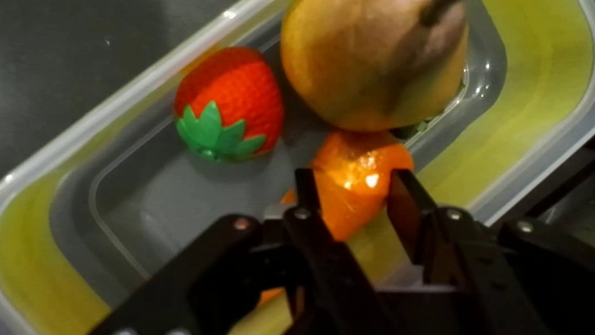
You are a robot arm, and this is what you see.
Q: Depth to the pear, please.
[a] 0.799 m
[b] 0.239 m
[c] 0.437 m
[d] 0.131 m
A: d
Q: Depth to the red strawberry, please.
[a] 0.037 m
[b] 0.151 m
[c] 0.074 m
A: b
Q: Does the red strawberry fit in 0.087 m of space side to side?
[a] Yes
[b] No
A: a
